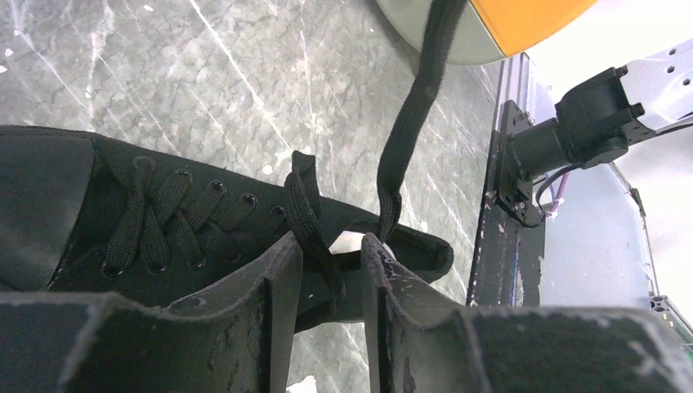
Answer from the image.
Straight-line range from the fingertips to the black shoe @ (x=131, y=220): 8.4 cm.
